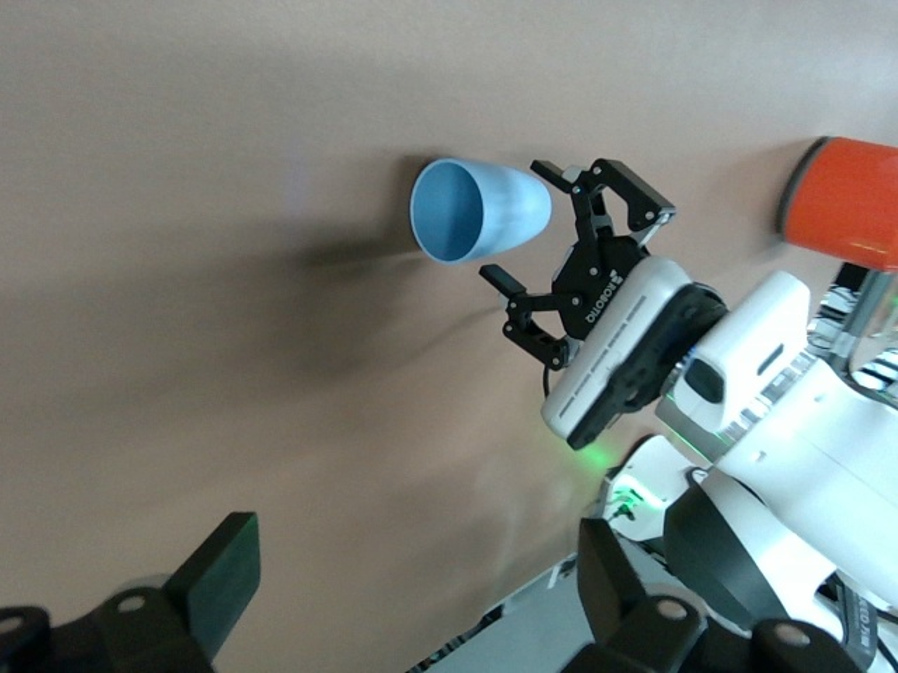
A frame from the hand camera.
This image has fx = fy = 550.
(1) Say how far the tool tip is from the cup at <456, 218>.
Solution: 0.333 m
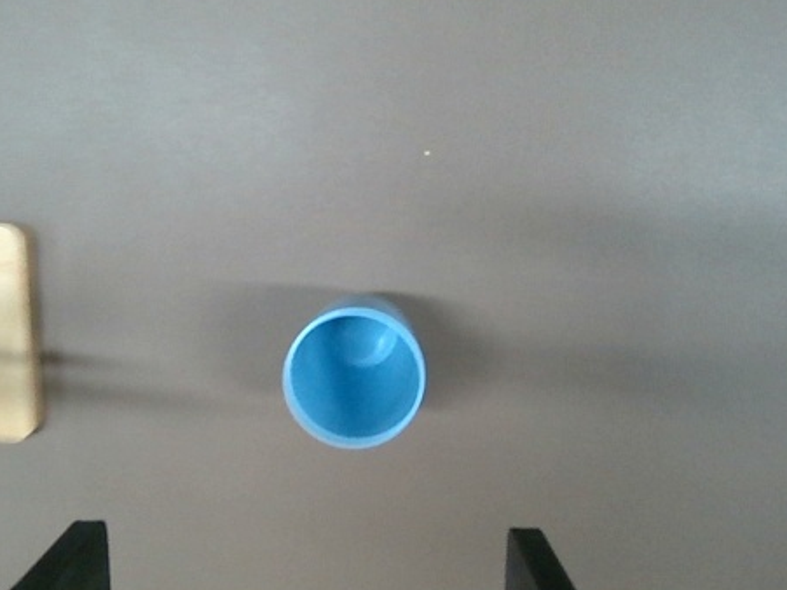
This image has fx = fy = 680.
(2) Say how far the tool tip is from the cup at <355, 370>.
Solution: 0.307 m
